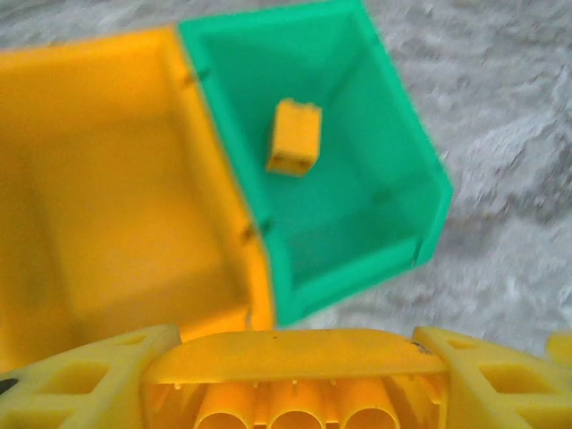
Please, the length of the single small yellow brick @ <295, 135>? Give it in centimeters. Just the number.
5.2
Looking at the single small yellow brick @ <295, 135>, how wide is it? Give it in centimeters. Just the number.
3.3
distance camera the yellow bin @ <90, 206>
Give it in centimeters. Just the number.
22.9
What's the as-the-crow-flies distance from the single small yellow brick @ <295, 135> to the green bin @ <393, 152>? Give it in centimeters. Just the number.
6.7
